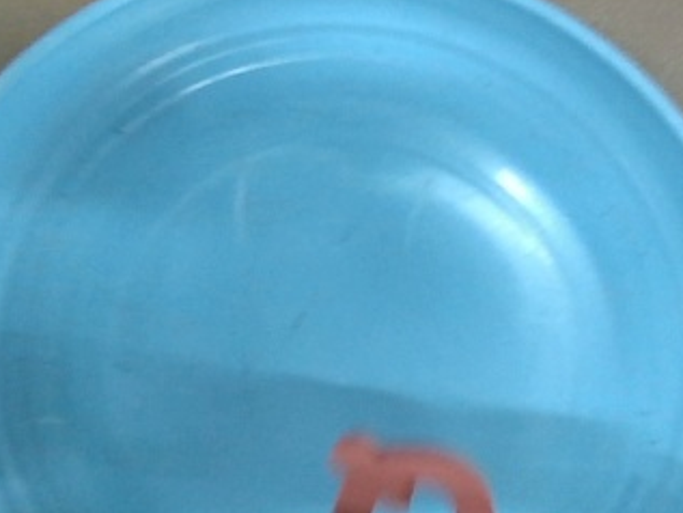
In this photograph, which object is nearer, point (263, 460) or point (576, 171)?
point (576, 171)

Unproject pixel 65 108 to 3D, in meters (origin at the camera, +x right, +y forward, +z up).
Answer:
(-0.059, 0.191, 0.032)

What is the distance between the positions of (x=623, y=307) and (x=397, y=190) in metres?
0.060

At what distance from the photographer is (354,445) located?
206 mm

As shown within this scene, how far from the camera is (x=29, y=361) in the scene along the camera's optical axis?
0.209 metres

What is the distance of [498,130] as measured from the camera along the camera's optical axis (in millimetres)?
187

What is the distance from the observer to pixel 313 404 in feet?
0.676

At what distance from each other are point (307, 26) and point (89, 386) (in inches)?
3.94

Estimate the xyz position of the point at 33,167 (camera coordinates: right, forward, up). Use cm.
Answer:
(-6.7, 19.6, 2.0)

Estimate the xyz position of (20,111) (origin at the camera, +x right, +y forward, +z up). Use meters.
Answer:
(-0.068, 0.189, 0.031)

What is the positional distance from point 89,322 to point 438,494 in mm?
93

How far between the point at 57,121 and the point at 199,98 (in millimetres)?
31

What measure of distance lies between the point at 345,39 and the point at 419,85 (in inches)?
0.74

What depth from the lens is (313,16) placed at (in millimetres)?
183

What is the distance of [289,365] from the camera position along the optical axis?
20.5 cm

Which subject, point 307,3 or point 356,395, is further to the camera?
point 356,395

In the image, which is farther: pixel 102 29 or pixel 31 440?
pixel 31 440

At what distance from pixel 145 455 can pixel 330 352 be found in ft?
0.171

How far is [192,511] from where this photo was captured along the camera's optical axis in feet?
0.696

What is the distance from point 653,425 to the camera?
191mm

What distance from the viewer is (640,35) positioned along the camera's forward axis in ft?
0.619
